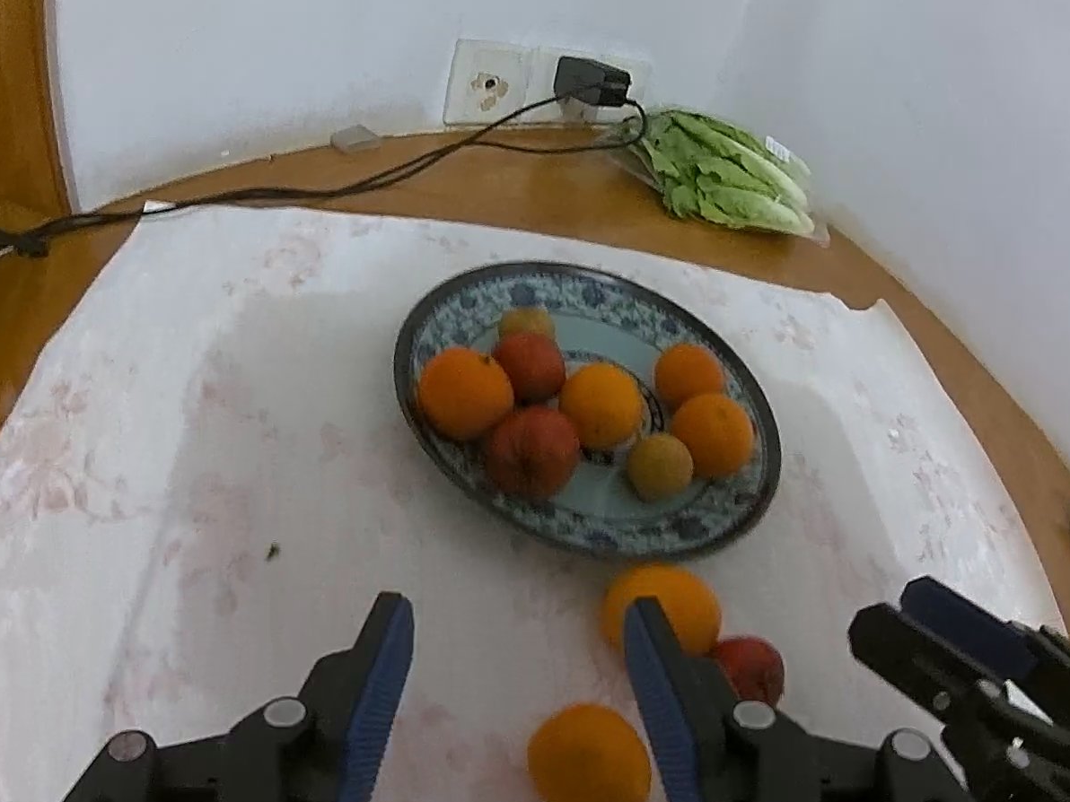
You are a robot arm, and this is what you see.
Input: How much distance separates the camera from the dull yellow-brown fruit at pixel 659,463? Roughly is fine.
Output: 20 cm, roughly.
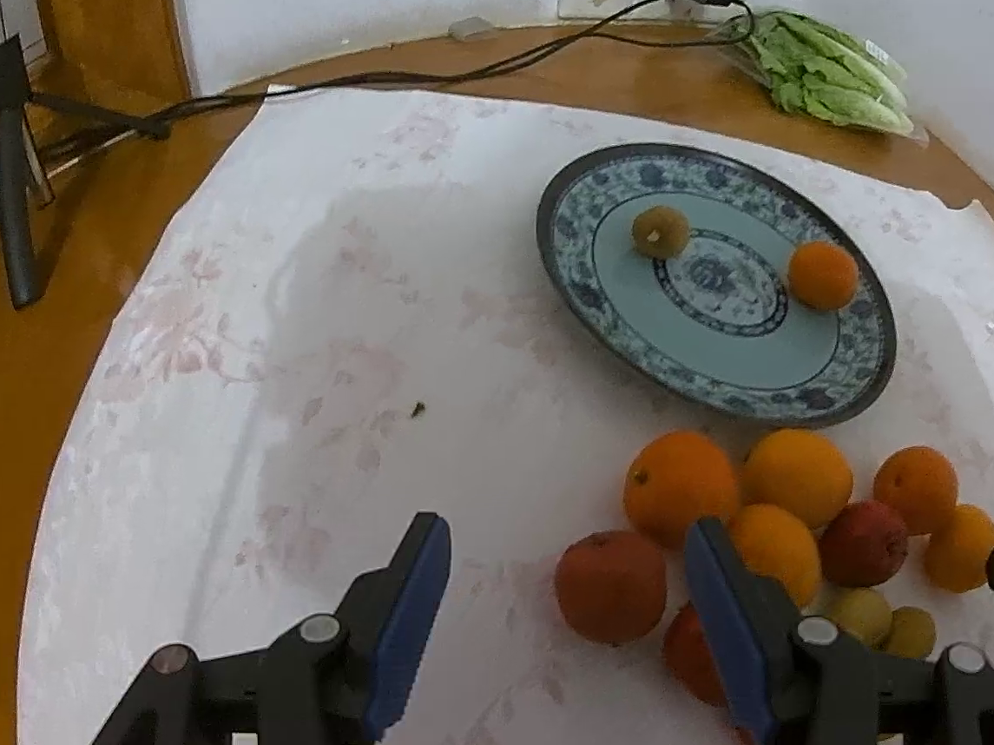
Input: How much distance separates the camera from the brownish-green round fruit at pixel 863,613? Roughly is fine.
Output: 14 cm, roughly.
